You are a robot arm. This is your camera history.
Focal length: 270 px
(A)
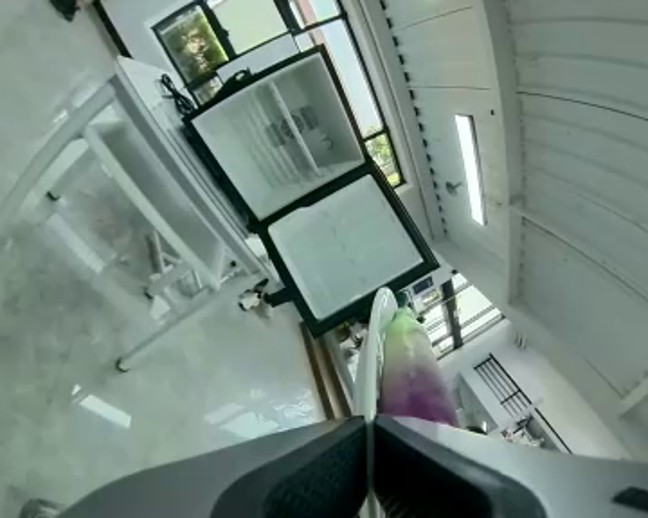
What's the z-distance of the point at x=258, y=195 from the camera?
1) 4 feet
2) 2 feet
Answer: 1)
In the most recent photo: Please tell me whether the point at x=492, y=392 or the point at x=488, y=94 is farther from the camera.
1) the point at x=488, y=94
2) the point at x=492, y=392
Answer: 2)
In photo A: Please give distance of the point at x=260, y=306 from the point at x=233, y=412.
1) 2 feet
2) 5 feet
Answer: 2)
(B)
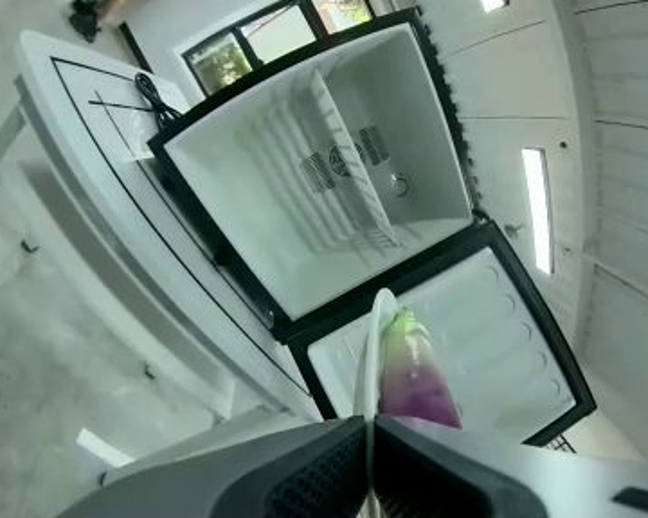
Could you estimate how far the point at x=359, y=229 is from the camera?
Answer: 2 feet
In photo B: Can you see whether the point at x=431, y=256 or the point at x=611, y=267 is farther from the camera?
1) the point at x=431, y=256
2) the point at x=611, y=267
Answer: 2)
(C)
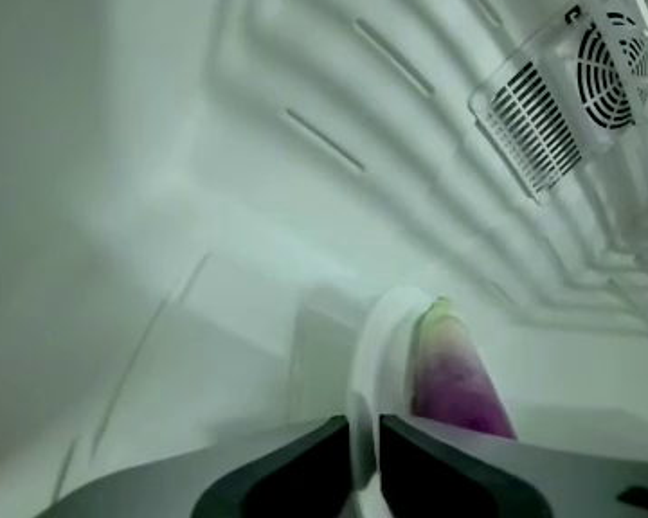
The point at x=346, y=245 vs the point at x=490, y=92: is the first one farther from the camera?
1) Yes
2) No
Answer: 1)
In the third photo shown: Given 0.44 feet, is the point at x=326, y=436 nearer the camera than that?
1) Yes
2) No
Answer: 1)
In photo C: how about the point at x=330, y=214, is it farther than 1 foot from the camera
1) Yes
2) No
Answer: 2)
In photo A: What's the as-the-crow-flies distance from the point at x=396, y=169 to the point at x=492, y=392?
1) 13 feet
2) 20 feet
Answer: 1)
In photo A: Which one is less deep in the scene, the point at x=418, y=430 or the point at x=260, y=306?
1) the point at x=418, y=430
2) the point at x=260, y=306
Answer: 1)
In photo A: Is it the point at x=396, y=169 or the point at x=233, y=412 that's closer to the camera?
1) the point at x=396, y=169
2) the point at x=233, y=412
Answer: 2)
